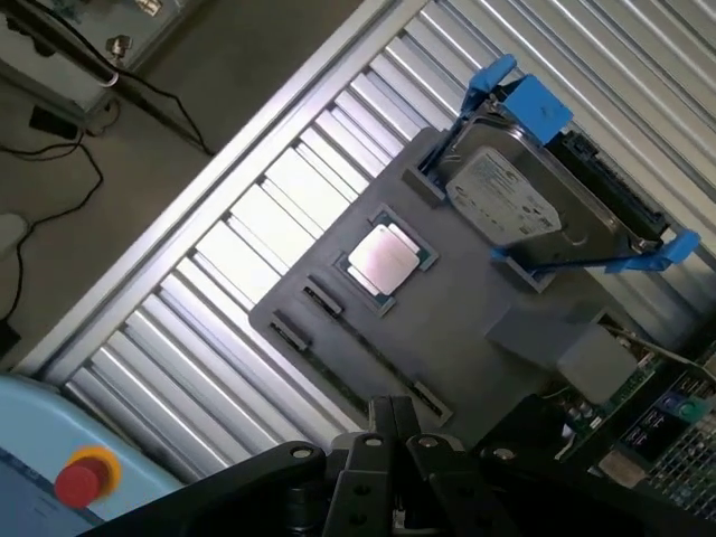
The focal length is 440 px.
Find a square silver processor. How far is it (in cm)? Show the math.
Pixel: (384, 260)
Opposite edges: (360, 284), (406, 237)
Span in pixels = √((406 - 360)² + (284 - 237)²) = 66 px
Actual span ≈ 4.9 cm
Depth = focal length · actual span / span in pixels = 440 · 4.9 / 66 = 32.7 cm
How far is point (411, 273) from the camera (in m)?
0.334
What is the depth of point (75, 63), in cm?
38.9
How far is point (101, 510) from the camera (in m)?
0.305
